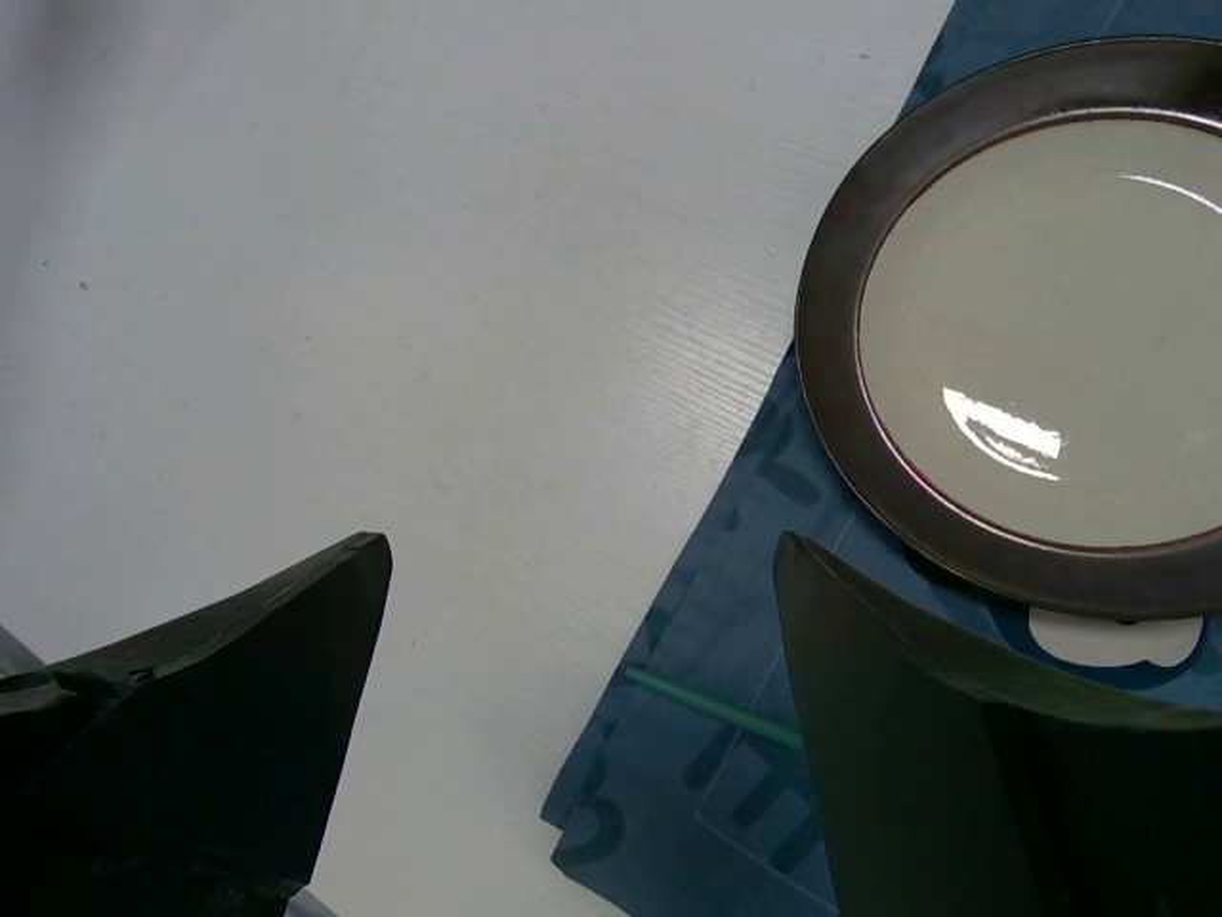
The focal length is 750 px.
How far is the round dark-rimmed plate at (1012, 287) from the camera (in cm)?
30.2
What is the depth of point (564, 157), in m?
0.388
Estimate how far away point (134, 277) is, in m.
0.466
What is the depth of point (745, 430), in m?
0.339
